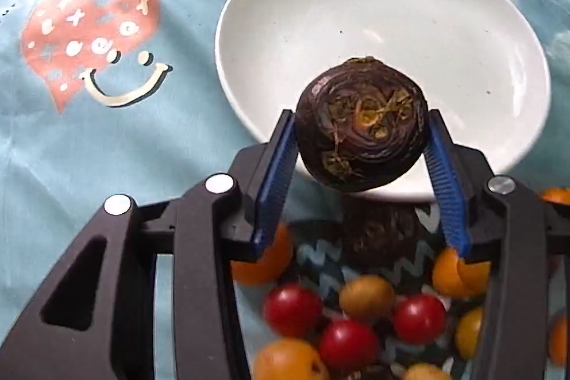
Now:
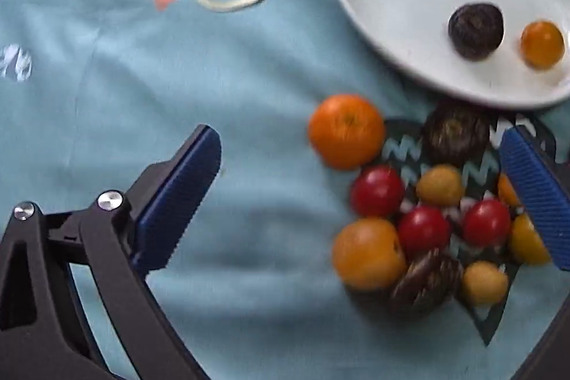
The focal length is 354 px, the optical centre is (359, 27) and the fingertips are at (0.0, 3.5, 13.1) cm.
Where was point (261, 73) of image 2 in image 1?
[158, 179]
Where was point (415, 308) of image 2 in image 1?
out of view
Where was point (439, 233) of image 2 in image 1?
[365, 348]
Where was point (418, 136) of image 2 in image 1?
[336, 238]
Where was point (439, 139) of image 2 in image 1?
[360, 243]
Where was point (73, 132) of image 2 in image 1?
[6, 249]
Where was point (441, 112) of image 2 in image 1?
[357, 211]
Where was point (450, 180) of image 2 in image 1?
[374, 295]
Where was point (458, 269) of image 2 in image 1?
out of view
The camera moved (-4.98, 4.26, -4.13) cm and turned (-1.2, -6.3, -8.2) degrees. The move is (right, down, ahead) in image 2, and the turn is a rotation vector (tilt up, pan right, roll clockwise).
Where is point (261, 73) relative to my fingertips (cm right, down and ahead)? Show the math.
In image 1: (158, 179)
Lens distortion: too large to triangulate
Estimated depth ≈ 23.9 cm
Right of the camera ≈ -6.8 cm
Down from the camera ≈ 3.2 cm
Offset = (right, down, depth) − fingertips = (-6.8, 3.2, 23.9) − (0.0, 3.5, 13.1) = (-6.8, -0.3, 10.8) cm
Would closing now pinch that exact spot? no
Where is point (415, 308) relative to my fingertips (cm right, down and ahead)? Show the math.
In image 1: out of view, so can't triangulate
Estimated depth ≈ 12.9 cm
Right of the camera ≈ 2.7 cm
Down from the camera ≈ 13.6 cm
Offset = (right, down, depth) − fingertips = (2.7, 13.6, 12.9) − (0.0, 3.5, 13.1) = (2.7, 10.1, -0.2) cm
Would closing now pinch that exact spot? no
